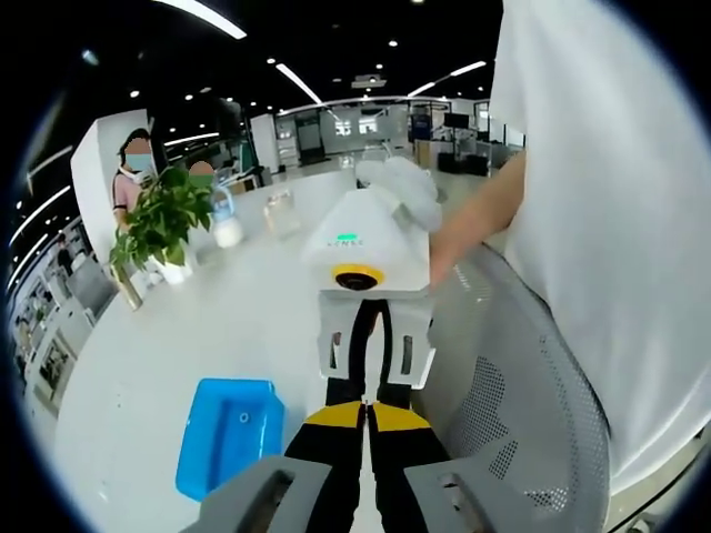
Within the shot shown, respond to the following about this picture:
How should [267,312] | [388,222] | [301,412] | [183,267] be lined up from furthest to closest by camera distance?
[183,267], [267,312], [301,412], [388,222]

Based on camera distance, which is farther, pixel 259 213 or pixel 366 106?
pixel 366 106

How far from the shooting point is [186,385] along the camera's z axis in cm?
29.1

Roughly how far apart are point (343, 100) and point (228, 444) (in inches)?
240.34

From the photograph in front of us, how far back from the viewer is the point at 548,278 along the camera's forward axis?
6.32 inches

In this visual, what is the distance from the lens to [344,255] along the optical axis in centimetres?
11.0

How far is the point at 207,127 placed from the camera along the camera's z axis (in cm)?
289.2

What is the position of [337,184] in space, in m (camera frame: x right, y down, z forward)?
(-0.169, -0.560, 1.161)

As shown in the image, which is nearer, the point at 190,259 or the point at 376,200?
the point at 376,200

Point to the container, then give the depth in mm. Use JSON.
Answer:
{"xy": [228, 434], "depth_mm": 229}

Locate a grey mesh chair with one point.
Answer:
(522, 401)

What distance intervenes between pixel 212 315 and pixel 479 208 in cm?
52.6

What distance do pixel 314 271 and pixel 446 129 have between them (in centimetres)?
468.6

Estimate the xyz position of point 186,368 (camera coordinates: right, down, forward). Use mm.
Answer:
(-340, 147, 320)

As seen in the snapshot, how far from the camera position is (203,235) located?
0.852 meters

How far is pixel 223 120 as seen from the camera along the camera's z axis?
1.159m

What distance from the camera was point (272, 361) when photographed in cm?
33.2

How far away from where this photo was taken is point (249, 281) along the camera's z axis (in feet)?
1.691

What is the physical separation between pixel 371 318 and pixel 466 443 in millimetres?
191
